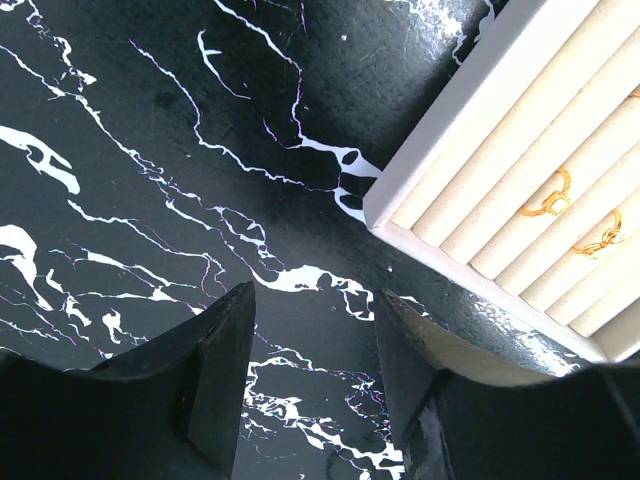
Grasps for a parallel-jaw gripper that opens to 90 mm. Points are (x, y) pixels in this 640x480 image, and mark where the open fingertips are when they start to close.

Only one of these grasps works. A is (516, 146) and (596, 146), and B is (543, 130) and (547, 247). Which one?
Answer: B

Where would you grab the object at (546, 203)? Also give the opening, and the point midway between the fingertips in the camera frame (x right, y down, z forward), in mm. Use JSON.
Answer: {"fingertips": [[508, 182], [577, 205]], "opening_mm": 30, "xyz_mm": [84, -19, 145]}

